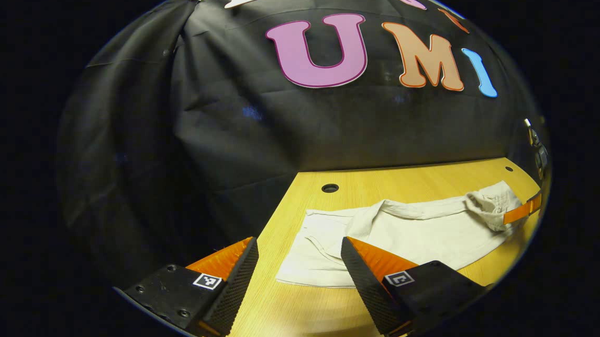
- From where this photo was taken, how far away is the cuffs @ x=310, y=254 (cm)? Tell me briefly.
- From where the picture was taken, the cuffs @ x=310, y=254 is about 25.4 cm away.
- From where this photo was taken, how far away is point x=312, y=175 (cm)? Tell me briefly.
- From where the picture was taken, point x=312, y=175 is about 58.8 cm away.
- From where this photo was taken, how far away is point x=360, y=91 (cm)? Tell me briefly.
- From where the picture was taken, point x=360, y=91 is about 43.5 cm away.
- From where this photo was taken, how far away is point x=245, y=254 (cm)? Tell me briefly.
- From where the picture was taken, point x=245, y=254 is about 10.4 cm away.
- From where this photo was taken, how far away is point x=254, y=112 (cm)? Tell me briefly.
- From where the picture was taken, point x=254, y=112 is about 50.8 cm away.
